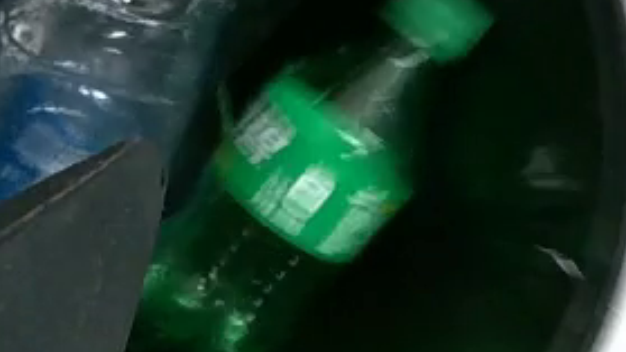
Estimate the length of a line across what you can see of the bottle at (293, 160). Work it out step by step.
True span: about 6.2 cm
Endpoints: (242, 118), (377, 230)
Span in pixels = sqrt((377 - 242)^2 + (230 - 118)^2) = 175 px
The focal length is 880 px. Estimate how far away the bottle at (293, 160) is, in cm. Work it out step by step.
Depth = focal length * true span / span in pixels = 880 * 6.2 / 175 = 31.2 cm
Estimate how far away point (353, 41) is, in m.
0.33
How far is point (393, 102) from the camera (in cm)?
31.7
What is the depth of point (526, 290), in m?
0.28
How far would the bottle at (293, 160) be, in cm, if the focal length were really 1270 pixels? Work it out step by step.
Depth = focal length * true span / span in pixels = 1270 * 6.2 / 175 = 45.0 cm
